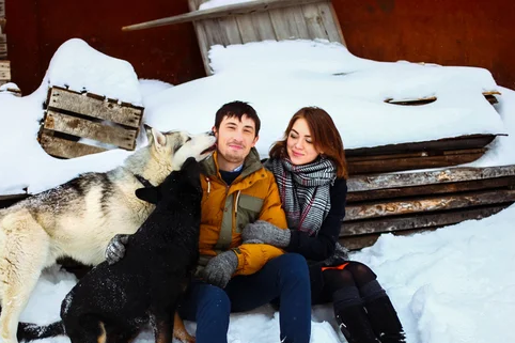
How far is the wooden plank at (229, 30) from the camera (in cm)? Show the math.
Opposite edges: (228, 16), (232, 44)
Physical size: about 33.9 cm
Size in the image = sqrt((232 - 228)^2 + (44 - 16)^2) = 28 px
Focal length: about 510 px
Distance from the camera = focal length * physical size / size in the image = 510 * 33.9 / 28 = 617.5 cm
